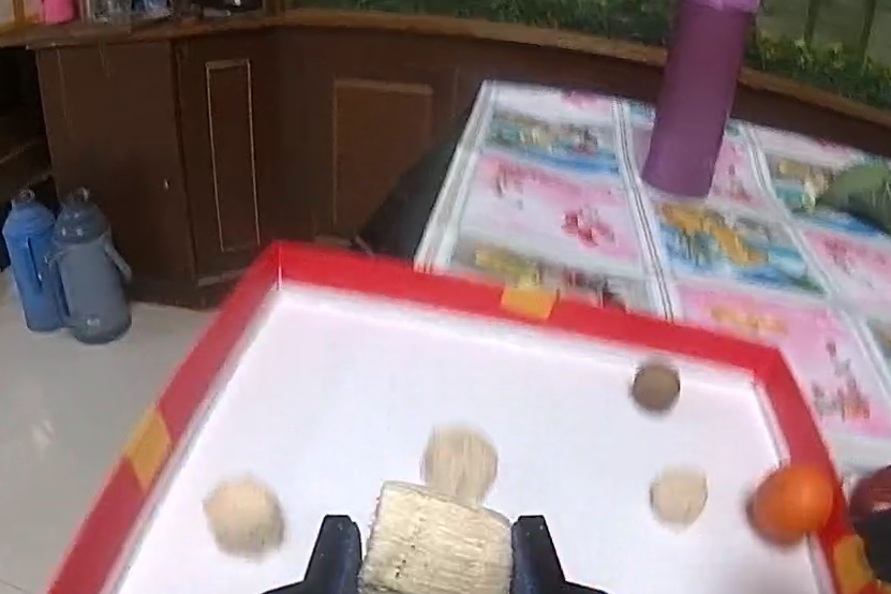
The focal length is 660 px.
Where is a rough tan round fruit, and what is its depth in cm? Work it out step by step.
Pixel: (240, 510)
Edges: (231, 480), (258, 556)
Size in the image = √((258 - 231)² + (556 - 480)²) = 81 px
Real size ≈ 2.6 cm
Distance from the camera = focal length · real size / size in the image = 660 · 2.6 / 81 = 21.2 cm
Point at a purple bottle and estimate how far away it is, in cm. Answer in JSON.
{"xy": [717, 2], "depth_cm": 42.1}
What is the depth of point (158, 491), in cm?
21.7
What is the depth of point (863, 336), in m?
0.378
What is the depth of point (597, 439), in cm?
27.3
